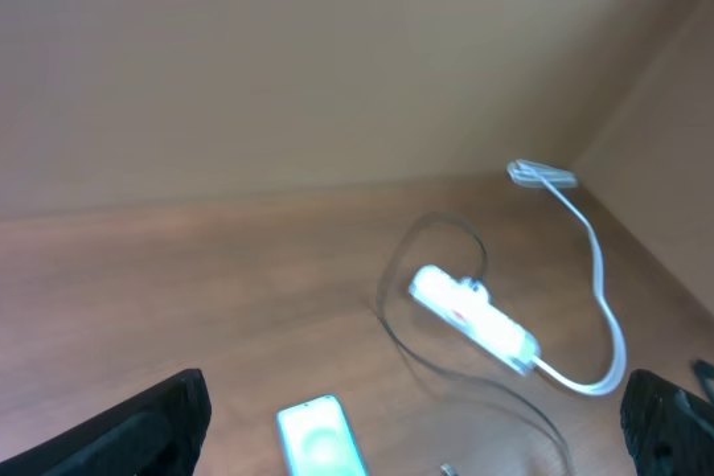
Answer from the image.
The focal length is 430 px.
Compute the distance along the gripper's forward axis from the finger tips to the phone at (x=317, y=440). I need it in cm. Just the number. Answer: 24.7
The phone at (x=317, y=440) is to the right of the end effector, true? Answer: no
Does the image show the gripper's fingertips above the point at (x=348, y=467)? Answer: yes
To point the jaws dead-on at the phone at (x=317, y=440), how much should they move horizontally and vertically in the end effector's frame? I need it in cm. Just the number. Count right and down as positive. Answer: -11.0, 32.6
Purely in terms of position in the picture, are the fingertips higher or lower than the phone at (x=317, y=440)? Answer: higher
